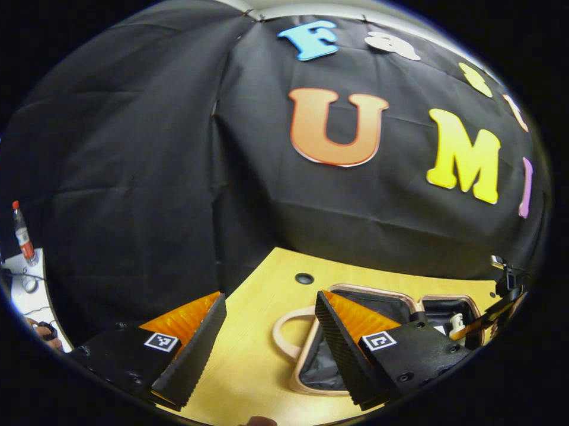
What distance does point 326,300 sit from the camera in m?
0.121

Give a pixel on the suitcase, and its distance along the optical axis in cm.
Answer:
(365,293), 35.1 cm

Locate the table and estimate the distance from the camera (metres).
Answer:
(252, 354), 0.222 metres

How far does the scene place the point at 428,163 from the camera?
43.7cm

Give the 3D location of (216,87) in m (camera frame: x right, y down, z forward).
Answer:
(-0.233, -0.507, 0.501)

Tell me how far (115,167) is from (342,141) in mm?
660

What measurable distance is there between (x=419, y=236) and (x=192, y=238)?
0.742 metres

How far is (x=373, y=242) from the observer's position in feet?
1.784

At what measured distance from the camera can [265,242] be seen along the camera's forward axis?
2.196ft

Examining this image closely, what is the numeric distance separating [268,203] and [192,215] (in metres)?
0.257

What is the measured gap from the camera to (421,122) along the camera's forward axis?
1.371 feet

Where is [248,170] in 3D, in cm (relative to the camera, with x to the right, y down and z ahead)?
(-11.6, -16.0, 59.7)

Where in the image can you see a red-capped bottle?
[22,234]

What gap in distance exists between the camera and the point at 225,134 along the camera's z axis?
0.561 metres

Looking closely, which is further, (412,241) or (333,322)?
(412,241)

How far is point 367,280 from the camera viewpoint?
48.7cm

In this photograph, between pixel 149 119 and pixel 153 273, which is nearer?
pixel 149 119

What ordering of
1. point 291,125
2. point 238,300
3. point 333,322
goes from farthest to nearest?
point 291,125 → point 238,300 → point 333,322

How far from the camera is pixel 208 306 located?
109 mm

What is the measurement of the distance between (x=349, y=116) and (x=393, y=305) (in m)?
0.594
